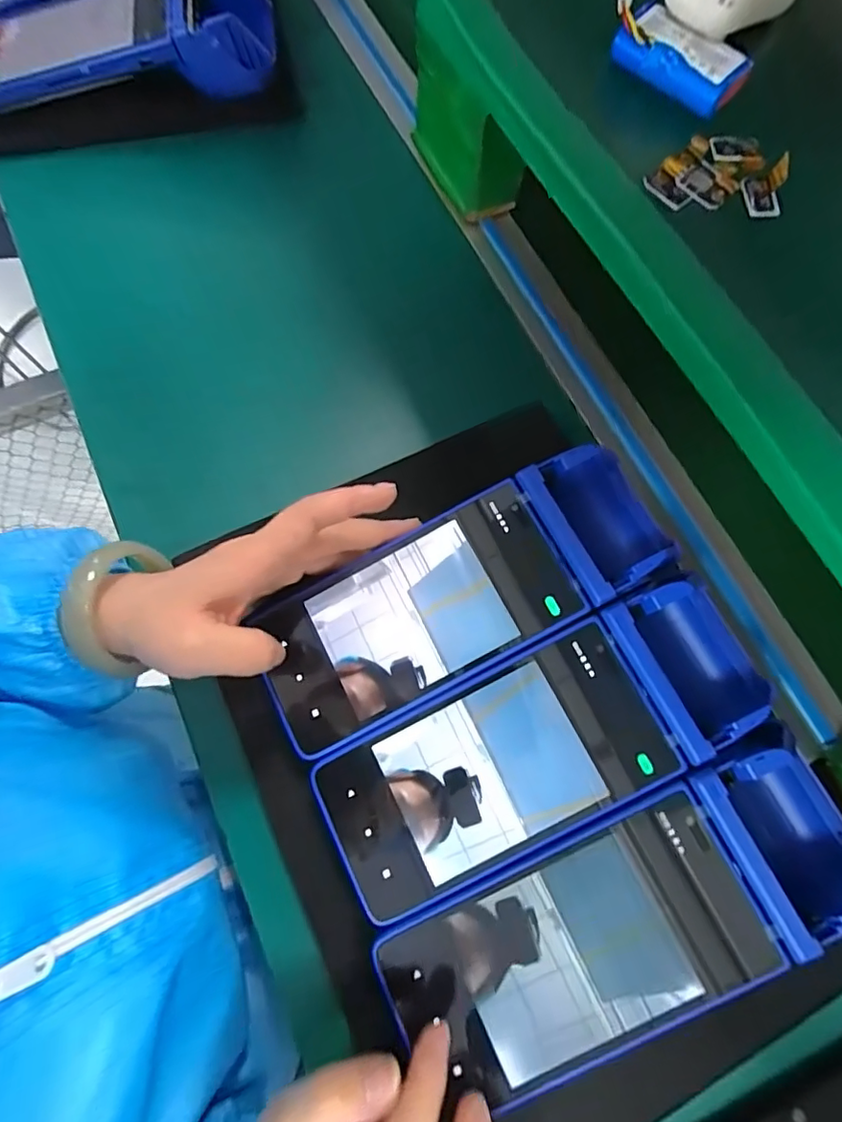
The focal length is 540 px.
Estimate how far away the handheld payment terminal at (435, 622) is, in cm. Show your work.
Edges: (276, 699), (637, 503)
True size ≈ 22.0 cm
Size in the image = √((637 − 276)² + (699 − 503)²) = 411 px
Depth = focal length × true size ÷ size in the image = 540 × 22.0 ÷ 411 = 28.9 cm
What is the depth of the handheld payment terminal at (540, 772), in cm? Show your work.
Edges: (341, 848), (669, 682)
True size ≈ 18.3 cm
Size in the image = √((669 − 341)² + (848 − 682)²) = 368 px
Depth = focal length × true size ÷ size in the image = 540 × 18.3 ÷ 368 = 26.9 cm
